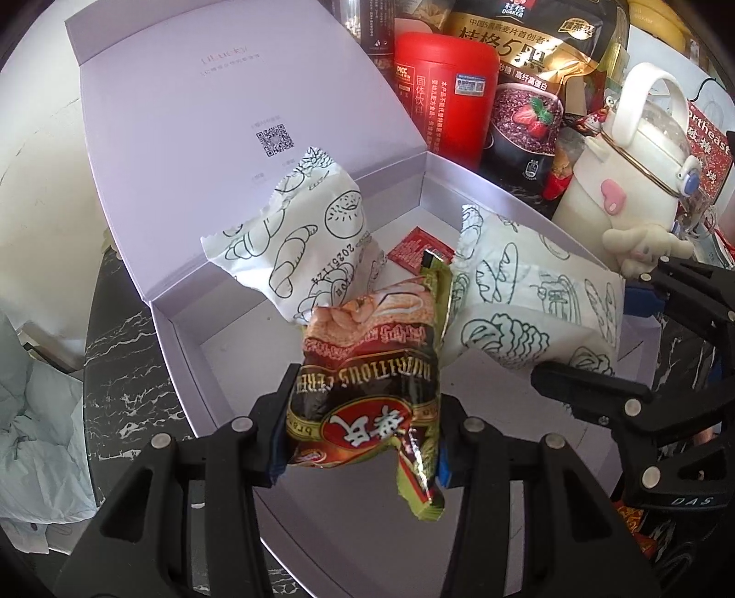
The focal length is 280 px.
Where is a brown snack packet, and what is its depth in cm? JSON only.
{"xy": [366, 393], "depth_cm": 7.6}
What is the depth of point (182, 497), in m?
0.050
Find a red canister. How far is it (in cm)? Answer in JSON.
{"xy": [445, 77], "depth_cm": 17.5}
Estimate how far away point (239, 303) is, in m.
0.172
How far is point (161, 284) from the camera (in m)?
0.125
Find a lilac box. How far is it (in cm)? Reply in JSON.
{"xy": [182, 82], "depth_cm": 12.0}
